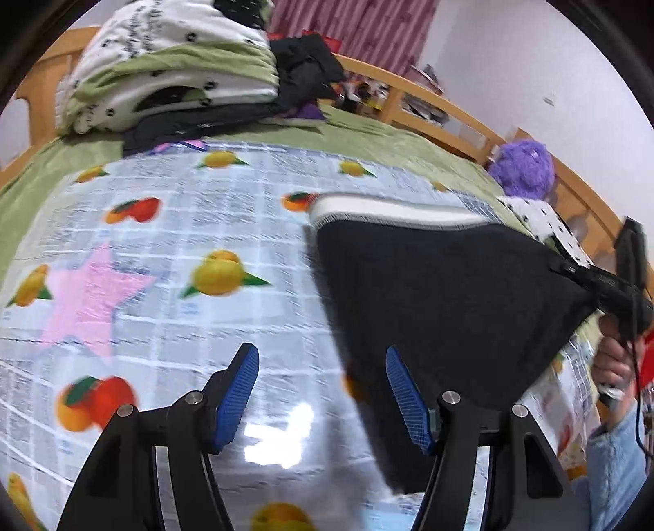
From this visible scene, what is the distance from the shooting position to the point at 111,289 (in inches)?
6.99

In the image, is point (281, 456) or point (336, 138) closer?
point (281, 456)

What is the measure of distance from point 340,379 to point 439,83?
2.404 meters

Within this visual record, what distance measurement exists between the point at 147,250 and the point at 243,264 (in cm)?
11.0

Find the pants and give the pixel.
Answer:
(442, 311)

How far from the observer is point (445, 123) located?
166.5 centimetres

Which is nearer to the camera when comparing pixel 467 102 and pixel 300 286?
pixel 300 286

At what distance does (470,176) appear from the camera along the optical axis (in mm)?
893

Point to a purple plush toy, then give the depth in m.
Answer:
(523, 168), 0.853 m

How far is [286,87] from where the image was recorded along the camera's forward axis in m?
0.476

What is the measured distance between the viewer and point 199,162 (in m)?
0.338

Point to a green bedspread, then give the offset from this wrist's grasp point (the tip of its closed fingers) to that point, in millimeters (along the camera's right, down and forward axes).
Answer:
[388, 139], offset (233, -539, 624)

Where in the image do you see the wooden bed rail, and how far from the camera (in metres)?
[450,110], 0.850 metres

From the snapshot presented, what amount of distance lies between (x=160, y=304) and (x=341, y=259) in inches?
6.91

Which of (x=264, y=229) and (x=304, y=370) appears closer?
(x=304, y=370)

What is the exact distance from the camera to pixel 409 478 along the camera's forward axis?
0.138 meters

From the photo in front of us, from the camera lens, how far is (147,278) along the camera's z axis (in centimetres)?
20.0

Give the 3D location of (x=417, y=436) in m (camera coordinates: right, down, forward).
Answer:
(0.032, 0.052, 0.069)

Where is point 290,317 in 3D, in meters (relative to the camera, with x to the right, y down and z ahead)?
(-0.028, 0.031, 0.220)

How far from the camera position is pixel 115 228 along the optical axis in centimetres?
21.9

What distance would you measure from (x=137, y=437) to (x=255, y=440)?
113 millimetres
